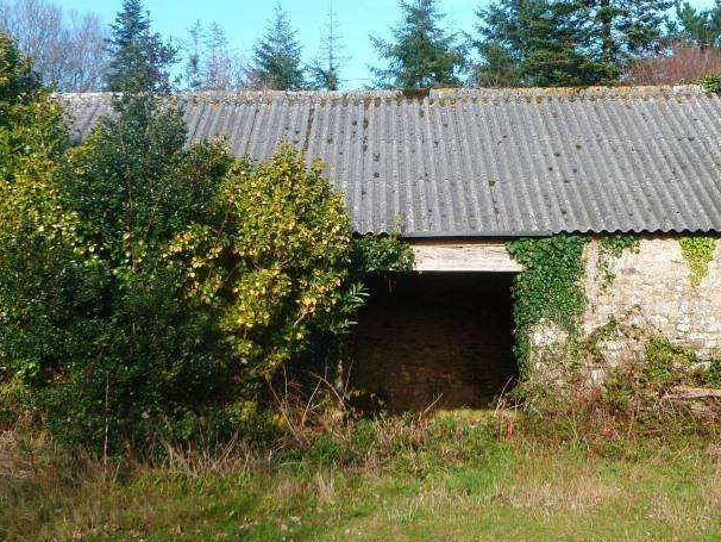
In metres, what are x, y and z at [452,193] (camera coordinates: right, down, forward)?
(1.29, -1.09, 11.98)

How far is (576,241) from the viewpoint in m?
11.1

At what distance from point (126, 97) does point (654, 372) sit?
23.7ft

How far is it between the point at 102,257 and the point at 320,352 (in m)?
3.12

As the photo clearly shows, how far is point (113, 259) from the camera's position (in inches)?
325

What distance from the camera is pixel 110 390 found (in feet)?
24.9

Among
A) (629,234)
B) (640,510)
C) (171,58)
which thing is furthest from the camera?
(171,58)

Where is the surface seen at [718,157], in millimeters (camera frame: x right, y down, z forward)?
(5350, -1692, 12686)

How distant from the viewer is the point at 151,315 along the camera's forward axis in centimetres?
764

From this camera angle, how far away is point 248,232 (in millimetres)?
8603

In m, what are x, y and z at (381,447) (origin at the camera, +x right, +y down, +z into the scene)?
(0.22, 1.88, 9.21)

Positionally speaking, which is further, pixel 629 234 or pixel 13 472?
pixel 629 234

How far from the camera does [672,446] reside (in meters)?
9.72

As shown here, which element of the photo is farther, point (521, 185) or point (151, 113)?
point (521, 185)

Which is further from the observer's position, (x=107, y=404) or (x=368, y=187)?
(x=368, y=187)

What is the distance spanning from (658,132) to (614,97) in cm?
148

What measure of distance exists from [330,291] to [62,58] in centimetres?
3143

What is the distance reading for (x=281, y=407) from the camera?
9223 mm

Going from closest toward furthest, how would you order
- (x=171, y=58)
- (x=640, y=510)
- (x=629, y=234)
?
1. (x=640, y=510)
2. (x=629, y=234)
3. (x=171, y=58)

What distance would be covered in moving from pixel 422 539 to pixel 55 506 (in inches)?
115

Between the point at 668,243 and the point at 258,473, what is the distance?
21.1 feet

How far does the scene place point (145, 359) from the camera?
299 inches

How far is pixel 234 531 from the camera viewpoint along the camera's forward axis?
681cm
